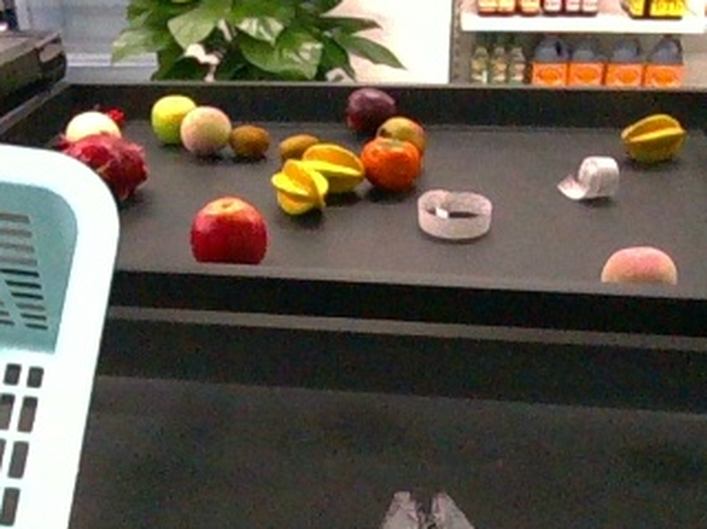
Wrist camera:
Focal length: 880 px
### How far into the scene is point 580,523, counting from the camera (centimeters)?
Point 580,523 lies at roughly 68.2 centimeters from the camera.

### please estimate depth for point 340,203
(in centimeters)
Seen from the camera, point 340,203 lies at a depth of 124.0 centimeters.

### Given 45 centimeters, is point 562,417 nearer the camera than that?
No

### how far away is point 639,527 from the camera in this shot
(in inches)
Looking through the camera, point 639,527 is about 26.7 inches away.

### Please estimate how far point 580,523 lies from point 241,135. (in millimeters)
The distance from point 580,523 to point 241,135 is 900 millimeters.

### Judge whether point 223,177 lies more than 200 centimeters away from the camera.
No

